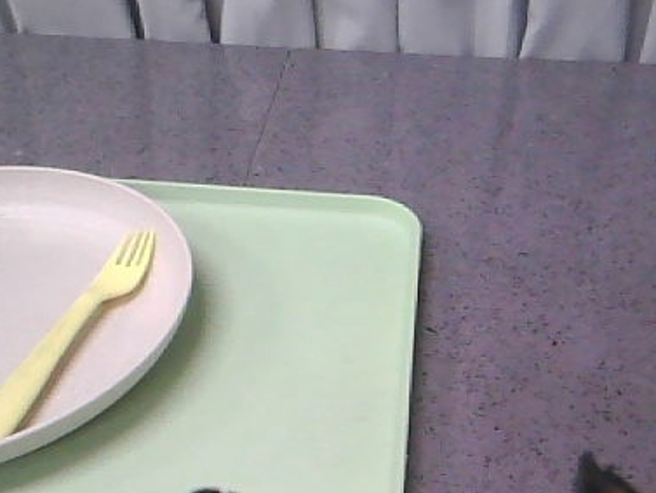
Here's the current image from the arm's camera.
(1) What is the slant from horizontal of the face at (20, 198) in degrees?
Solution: 55
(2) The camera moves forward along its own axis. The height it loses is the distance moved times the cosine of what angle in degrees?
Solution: 54
